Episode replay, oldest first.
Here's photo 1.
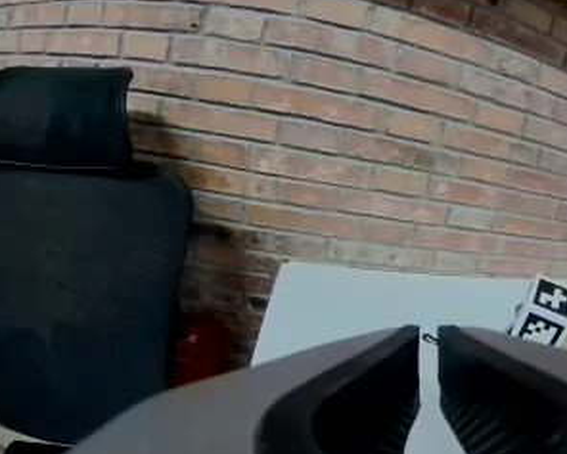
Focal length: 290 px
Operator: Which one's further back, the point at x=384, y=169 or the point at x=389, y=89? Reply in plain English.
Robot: The point at x=384, y=169, I'd say.
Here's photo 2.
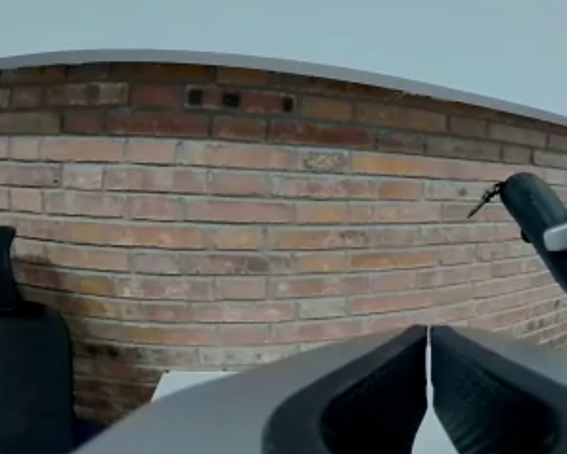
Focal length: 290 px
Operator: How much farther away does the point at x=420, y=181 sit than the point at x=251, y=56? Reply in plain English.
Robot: The point at x=420, y=181 is farther by 169 mm.
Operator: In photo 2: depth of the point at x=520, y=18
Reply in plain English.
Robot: 397 mm from the camera.
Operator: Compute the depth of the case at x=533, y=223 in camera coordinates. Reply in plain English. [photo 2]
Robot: Roughly 229 mm.
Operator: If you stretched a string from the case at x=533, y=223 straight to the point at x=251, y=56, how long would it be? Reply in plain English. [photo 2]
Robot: It's about 496 mm.
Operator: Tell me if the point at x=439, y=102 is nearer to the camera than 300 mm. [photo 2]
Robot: No
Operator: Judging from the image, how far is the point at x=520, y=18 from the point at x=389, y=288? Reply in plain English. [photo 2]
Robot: I'd say 752 mm.
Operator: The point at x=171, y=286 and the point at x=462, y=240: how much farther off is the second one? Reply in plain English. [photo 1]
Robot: Roughly 80 mm.
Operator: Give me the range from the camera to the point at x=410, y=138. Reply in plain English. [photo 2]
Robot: Looks like 614 mm.
